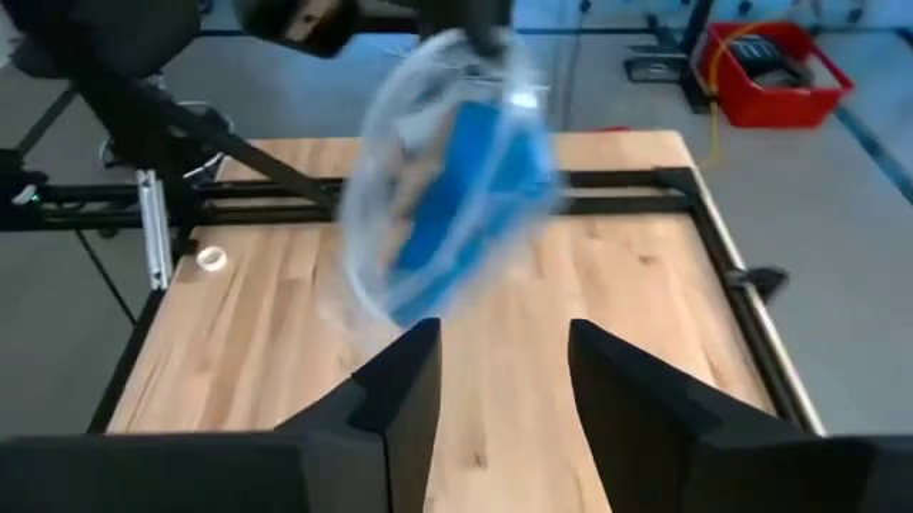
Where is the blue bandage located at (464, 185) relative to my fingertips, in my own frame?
Left 11 mm; up 22 mm; forward 69 mm

